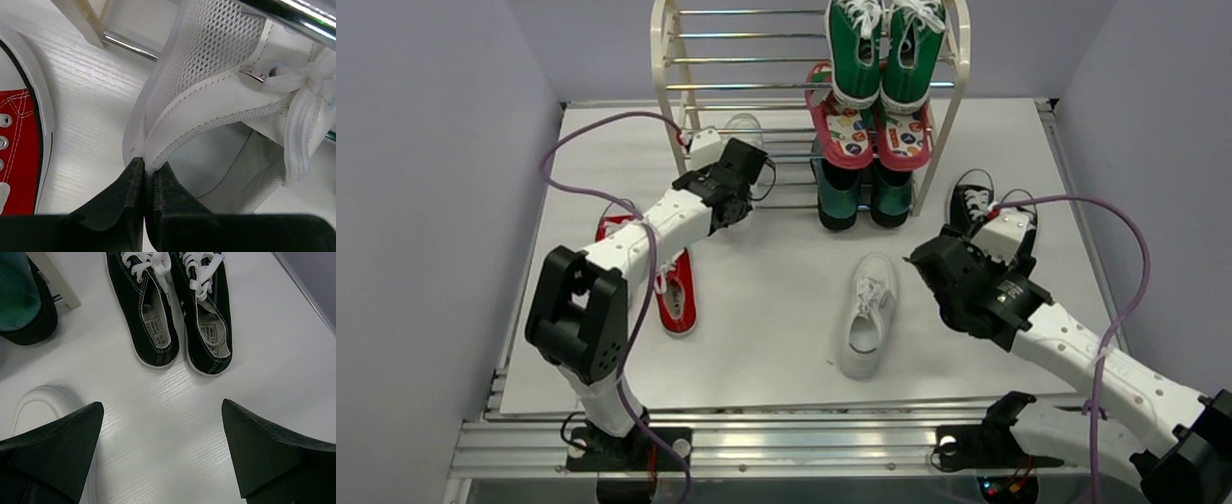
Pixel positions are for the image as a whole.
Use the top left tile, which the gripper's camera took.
which of point (84,27) and the white shoe at (217,101) does the camera see from farther away
A: point (84,27) B: the white shoe at (217,101)
Answer:
A: point (84,27)
Quick check: how far is point (81,231) from the white shoe at (217,101)?
A: 4 cm B: 8 cm C: 1 cm D: 2 cm
Answer:
B: 8 cm
Report the depth value at point (266,111).
A: 8 cm B: 5 cm C: 11 cm D: 4 cm
Answer:
C: 11 cm
Could you check which is nearer to the camera, point (52,163) or point (179,51)?
A: point (179,51) B: point (52,163)
Answer:
A: point (179,51)
I'd like to know how much farther point (293,92) is than point (81,231) from where the camera is.
A: 7 cm B: 10 cm
Answer:
A: 7 cm
Distance of point (53,107) relative to point (52,163)?
A: 9 cm B: 3 cm C: 16 cm D: 5 cm
Answer:
D: 5 cm
